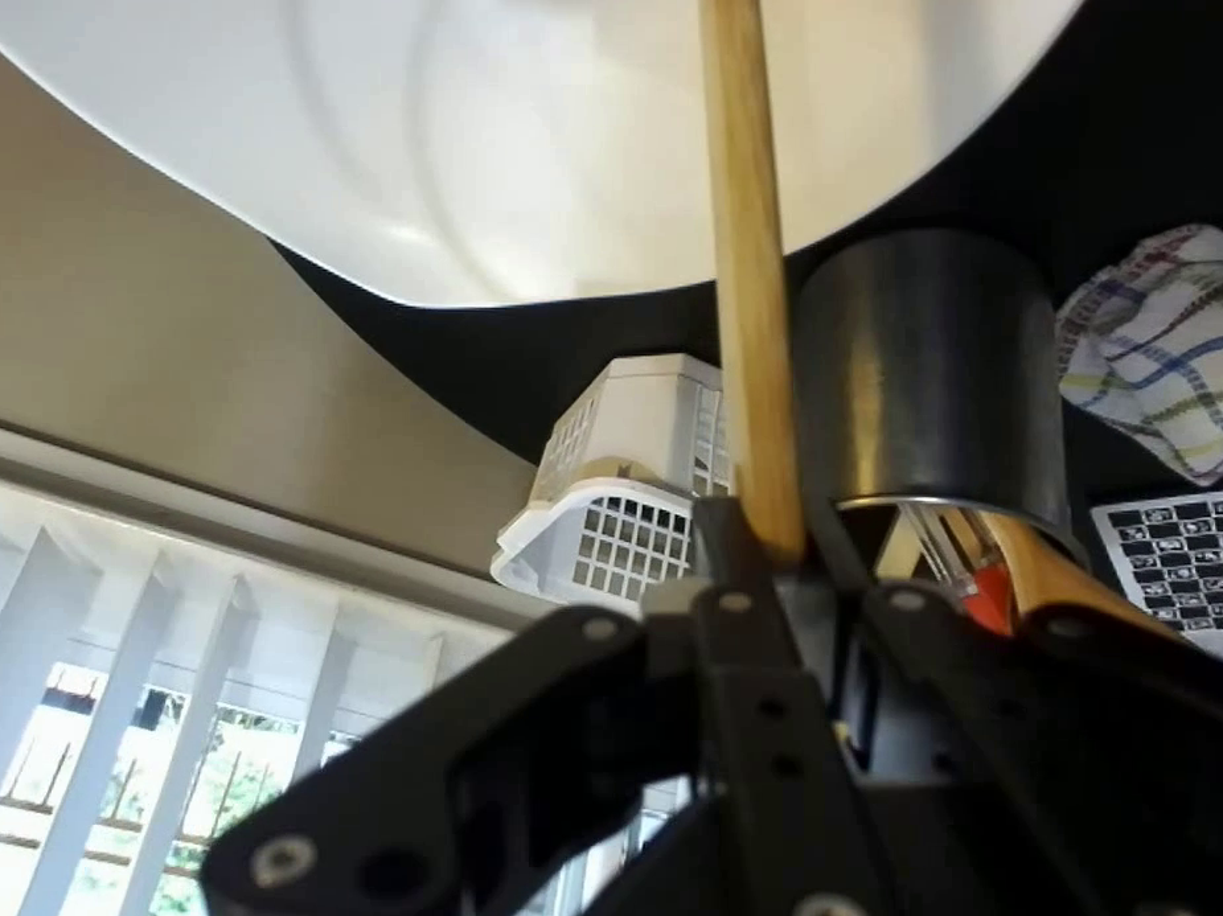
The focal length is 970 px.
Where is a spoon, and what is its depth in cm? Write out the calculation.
Pixel: (749, 239)
Edge pixels: (717, 284), (784, 279)
Size in the image = √((784 − 717)² + (284 − 279)²) = 67 px
True size ≈ 1.1 cm
Depth = focal length × true size ÷ size in the image = 970 × 1.1 ÷ 67 = 15.9 cm
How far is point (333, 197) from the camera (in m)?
0.316
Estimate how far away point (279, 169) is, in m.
0.308
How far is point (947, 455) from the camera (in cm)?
40.0
